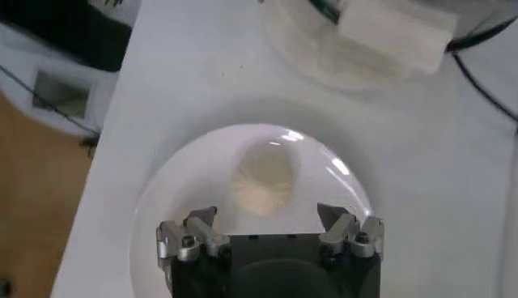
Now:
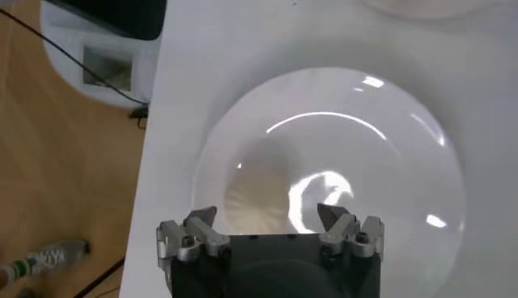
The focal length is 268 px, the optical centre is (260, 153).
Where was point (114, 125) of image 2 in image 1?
[61, 152]
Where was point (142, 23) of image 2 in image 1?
[104, 54]
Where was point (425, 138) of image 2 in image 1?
[344, 187]
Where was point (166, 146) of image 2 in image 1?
[108, 182]
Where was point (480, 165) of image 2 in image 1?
[389, 212]
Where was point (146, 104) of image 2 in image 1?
[97, 133]
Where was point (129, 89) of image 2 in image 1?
[82, 116]
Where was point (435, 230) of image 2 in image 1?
hidden
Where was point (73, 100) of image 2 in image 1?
[16, 122]
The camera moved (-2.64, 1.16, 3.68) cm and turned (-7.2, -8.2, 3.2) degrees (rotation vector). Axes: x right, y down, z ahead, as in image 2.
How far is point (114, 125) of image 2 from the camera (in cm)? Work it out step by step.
Same point in image 1: (61, 152)
Lens distortion: small
With the camera's turn undone = (61, 152) rotated by (7.2, 8.2, -3.2) degrees = (114, 129)
Disparity in y = 129 - 125 = 4 px, too small to triangulate
Depth ≈ 111.3 cm
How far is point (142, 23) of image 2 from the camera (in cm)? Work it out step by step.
Same point in image 1: (104, 54)
Lens distortion: small
With the camera's turn undone = (104, 54) rotated by (7.2, 8.2, -3.2) degrees = (139, 30)
Disparity in y = 30 - 23 = 7 px, too small to triangulate
Depth ≈ 81.1 cm
